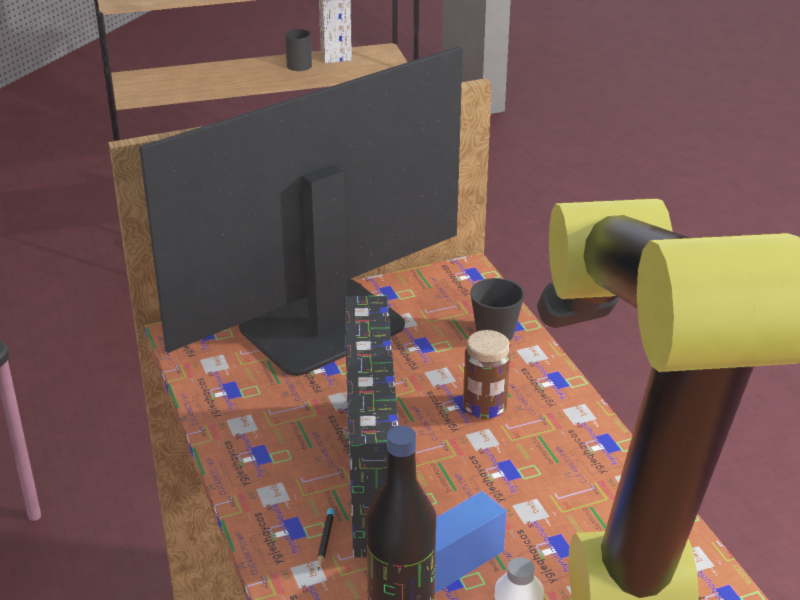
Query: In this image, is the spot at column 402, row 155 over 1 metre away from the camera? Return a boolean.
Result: True
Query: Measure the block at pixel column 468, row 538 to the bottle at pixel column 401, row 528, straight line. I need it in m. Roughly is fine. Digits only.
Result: 0.2
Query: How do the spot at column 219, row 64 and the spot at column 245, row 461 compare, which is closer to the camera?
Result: spot at column 245, row 461
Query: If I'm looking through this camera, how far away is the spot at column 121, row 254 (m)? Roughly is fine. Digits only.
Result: 3.7
